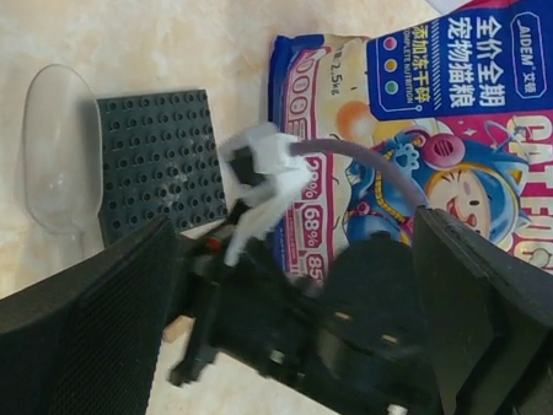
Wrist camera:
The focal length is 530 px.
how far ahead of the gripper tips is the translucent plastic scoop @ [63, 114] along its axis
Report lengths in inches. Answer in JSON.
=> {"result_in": 8.4}
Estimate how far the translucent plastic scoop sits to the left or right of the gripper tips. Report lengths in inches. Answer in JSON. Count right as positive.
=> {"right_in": -7.5}
